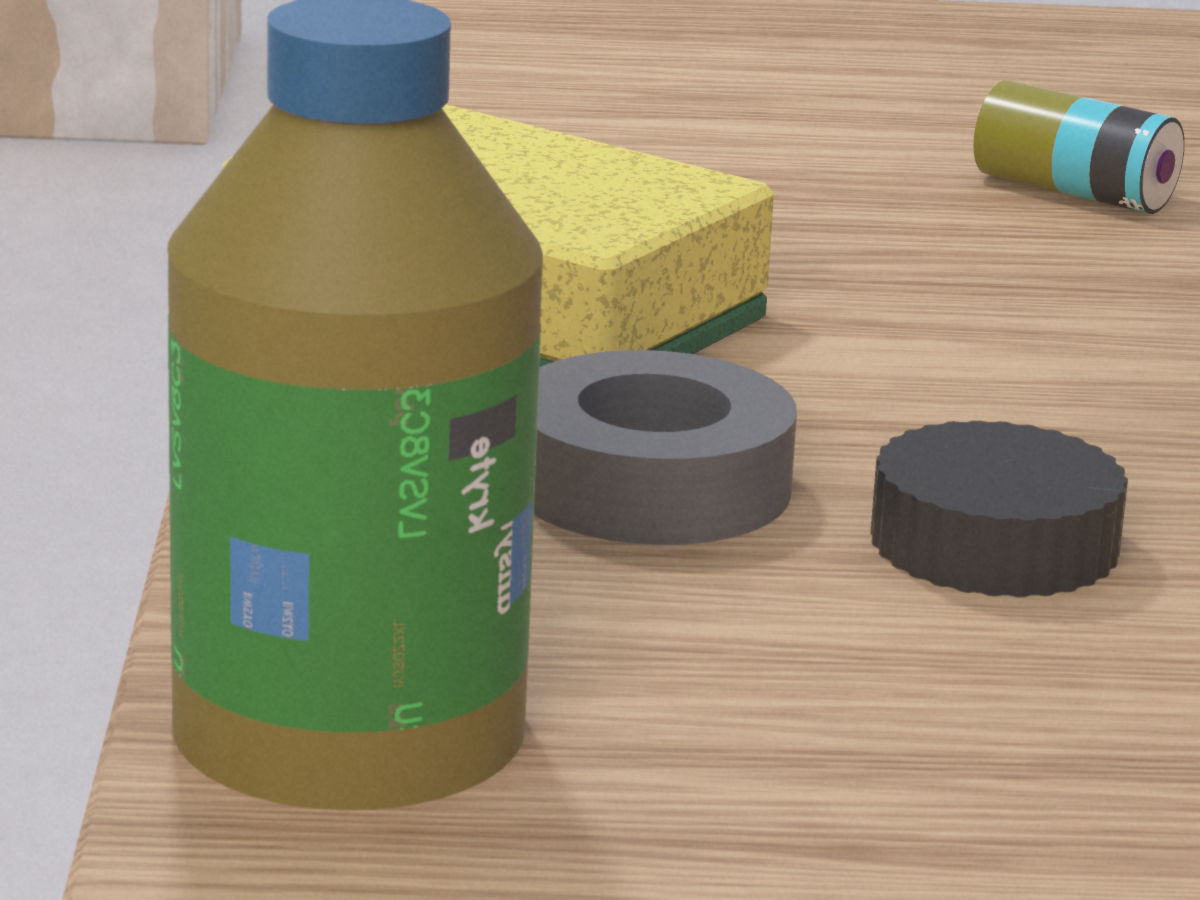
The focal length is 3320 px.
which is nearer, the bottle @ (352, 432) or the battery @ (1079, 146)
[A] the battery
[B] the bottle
B

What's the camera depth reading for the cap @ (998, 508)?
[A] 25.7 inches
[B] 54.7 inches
A

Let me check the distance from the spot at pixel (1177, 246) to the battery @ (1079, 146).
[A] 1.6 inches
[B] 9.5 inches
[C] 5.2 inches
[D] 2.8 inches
A

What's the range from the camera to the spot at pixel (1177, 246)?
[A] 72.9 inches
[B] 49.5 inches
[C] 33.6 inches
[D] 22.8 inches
C

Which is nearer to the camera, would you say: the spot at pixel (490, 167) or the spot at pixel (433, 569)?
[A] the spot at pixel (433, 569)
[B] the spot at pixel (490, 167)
A

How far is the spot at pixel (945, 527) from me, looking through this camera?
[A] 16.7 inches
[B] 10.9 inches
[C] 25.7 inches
C

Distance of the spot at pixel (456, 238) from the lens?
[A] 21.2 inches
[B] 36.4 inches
A

